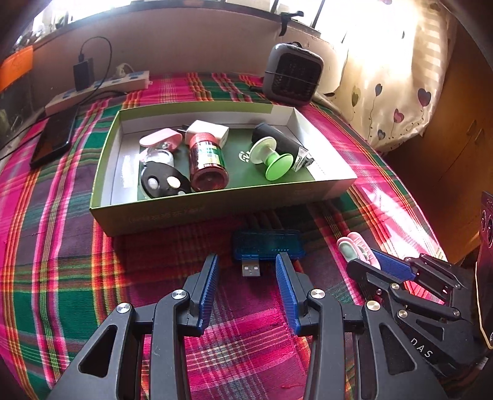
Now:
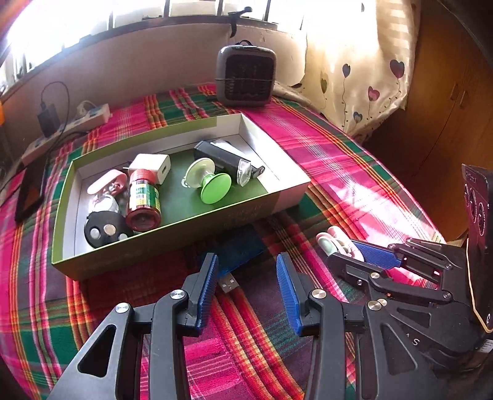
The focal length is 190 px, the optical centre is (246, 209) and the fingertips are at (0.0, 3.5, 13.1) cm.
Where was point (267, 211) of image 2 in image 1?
[319, 196]
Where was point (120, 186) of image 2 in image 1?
[172, 146]
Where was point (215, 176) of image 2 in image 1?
[282, 155]
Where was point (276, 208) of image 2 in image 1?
[328, 194]
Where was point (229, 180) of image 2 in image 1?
[291, 162]
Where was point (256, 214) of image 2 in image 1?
[312, 196]
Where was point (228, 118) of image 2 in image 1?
[282, 108]
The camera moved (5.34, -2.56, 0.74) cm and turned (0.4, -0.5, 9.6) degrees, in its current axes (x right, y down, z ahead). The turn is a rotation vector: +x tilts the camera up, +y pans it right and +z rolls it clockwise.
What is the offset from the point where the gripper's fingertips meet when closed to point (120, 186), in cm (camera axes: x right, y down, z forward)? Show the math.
Same point in image 1: (172, 146)
Lens distortion: too large to triangulate
Depth by eye ≈ 17.5 cm
Right of the camera ≈ -13.8 cm
Down from the camera ≈ -2.6 cm
From the fingertips = (right, down, depth) - fingertips = (-13.8, -2.6, 17.5) - (0.0, 3.5, 13.1) = (-13.8, -6.1, 4.4) cm
Would the fingertips close on that exact spot? no
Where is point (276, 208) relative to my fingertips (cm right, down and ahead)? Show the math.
Same point in image 1: (328, 194)
Lens distortion: too large to triangulate
Depth by eye ≈ 17.7 cm
Right of the camera = (x - centre x) · depth / focal length = (276 - 246) · 17.7 / 190 = 2.8 cm
Down from the camera = (y - centre y) · depth / focal length = (208 - 209) · 17.7 / 190 = -0.1 cm
From the fingertips = (right, down, depth) - fingertips = (2.8, -0.1, 17.7) - (0.0, 3.5, 13.1) = (2.8, -3.6, 4.6) cm
Would the fingertips close on that exact spot? no
